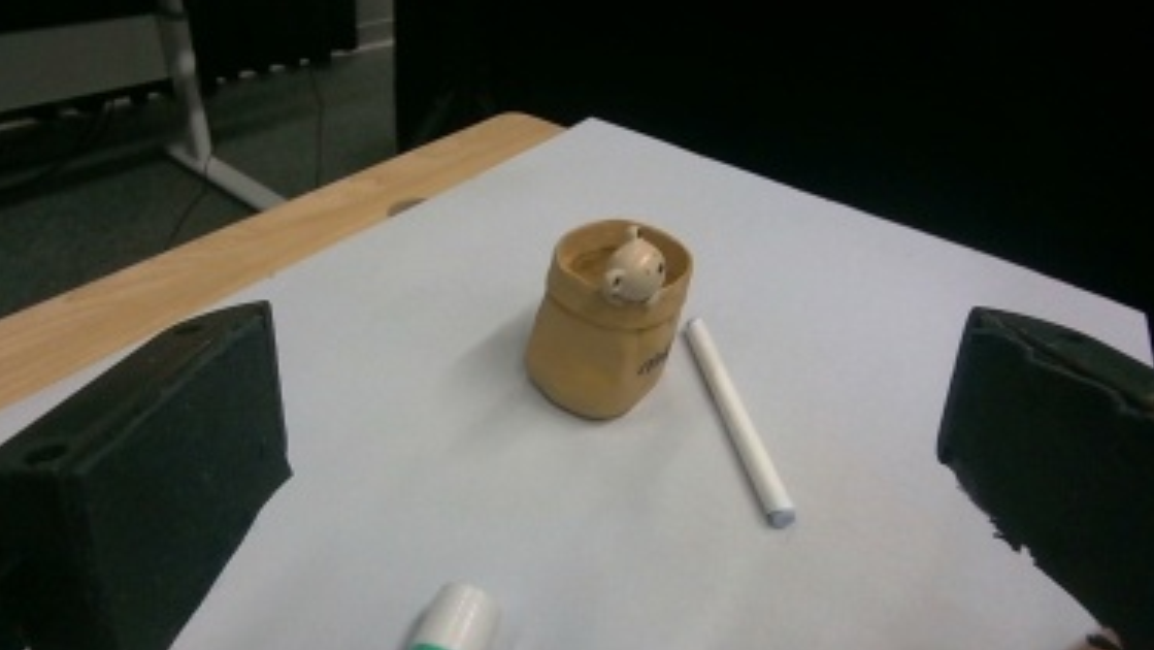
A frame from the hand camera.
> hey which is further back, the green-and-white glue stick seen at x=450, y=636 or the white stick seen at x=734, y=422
white stick
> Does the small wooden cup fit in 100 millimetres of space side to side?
yes
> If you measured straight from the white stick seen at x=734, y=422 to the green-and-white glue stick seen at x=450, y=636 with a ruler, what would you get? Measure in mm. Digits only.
188
